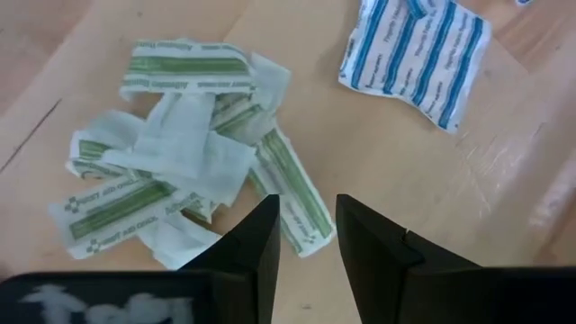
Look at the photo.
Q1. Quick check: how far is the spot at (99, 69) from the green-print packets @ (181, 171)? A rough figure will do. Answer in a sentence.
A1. Measured in 3D, the distance from the spot at (99, 69) to the green-print packets @ (181, 171) is 52 mm.

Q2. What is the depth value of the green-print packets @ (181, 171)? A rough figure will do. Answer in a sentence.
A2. From the lens, the green-print packets @ (181, 171) is about 99 mm away.

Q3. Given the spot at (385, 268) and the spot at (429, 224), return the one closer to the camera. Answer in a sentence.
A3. In the depth comparison of the spot at (385, 268) and the spot at (429, 224), the closer one is the spot at (385, 268).

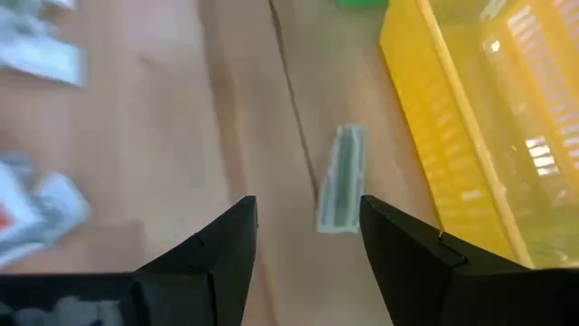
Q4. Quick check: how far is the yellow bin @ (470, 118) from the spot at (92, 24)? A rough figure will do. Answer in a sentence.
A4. Measured in 3D, the distance from the yellow bin @ (470, 118) to the spot at (92, 24) is 202 mm.

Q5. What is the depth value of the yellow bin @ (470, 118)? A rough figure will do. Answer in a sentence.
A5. From the lens, the yellow bin @ (470, 118) is about 114 mm away.

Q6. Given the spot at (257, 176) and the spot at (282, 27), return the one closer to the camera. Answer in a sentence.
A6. In the depth comparison of the spot at (257, 176) and the spot at (282, 27), the closer one is the spot at (257, 176).

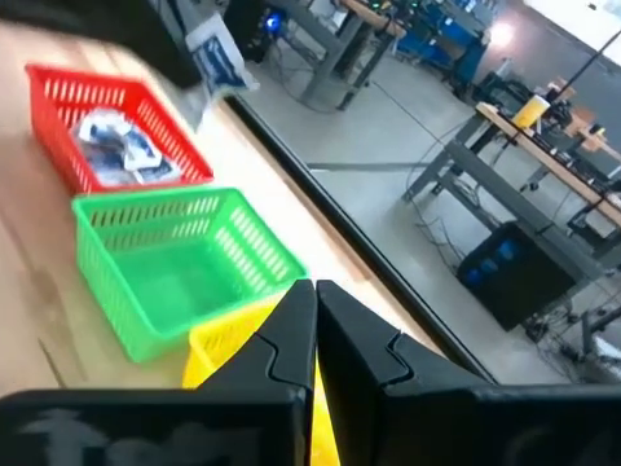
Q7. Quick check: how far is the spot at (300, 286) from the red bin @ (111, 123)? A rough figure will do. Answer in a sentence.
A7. Measured in 3D, the distance from the spot at (300, 286) to the red bin @ (111, 123) is 328 mm.

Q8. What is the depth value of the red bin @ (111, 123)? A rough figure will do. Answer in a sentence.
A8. From the lens, the red bin @ (111, 123) is about 357 mm away.

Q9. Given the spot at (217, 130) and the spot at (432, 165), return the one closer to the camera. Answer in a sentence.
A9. In the depth comparison of the spot at (217, 130) and the spot at (432, 165), the closer one is the spot at (217, 130).

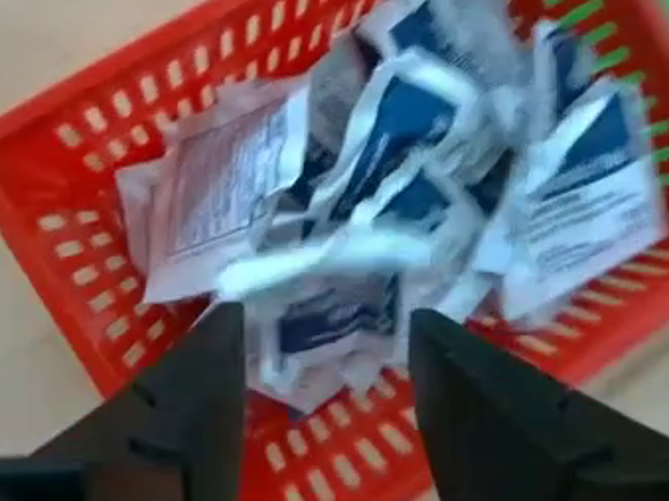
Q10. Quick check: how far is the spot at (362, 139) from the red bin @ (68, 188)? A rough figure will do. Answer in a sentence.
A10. Measured in 3D, the distance from the spot at (362, 139) to the red bin @ (68, 188) is 75 mm.

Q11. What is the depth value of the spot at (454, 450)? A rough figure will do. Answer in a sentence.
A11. From the lens, the spot at (454, 450) is about 89 mm away.

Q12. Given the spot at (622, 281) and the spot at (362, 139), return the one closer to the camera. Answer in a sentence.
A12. In the depth comparison of the spot at (622, 281) and the spot at (362, 139), the closer one is the spot at (362, 139).

